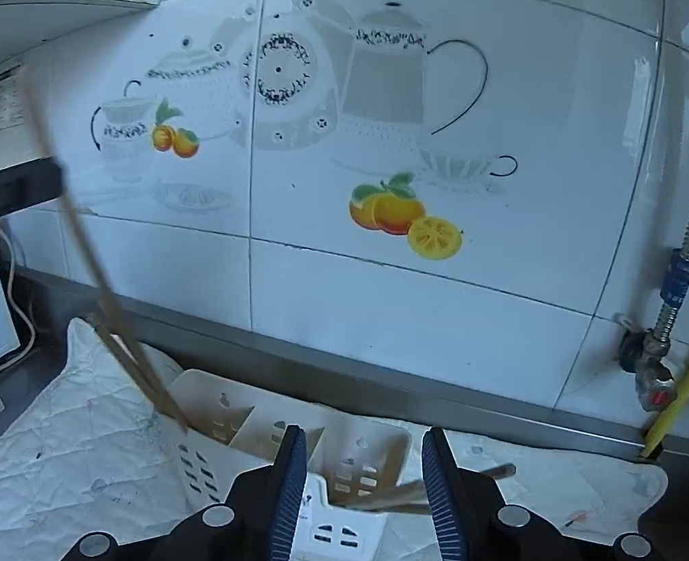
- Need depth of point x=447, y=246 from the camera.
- 347 mm
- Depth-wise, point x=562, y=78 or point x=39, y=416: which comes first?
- Point x=562, y=78
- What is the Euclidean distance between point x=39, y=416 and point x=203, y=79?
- 456 mm
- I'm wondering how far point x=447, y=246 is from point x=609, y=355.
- 185 mm
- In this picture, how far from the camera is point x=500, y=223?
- 325 mm
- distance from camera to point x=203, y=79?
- 354 mm
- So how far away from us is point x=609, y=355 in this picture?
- 329 mm
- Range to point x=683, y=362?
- 299 mm
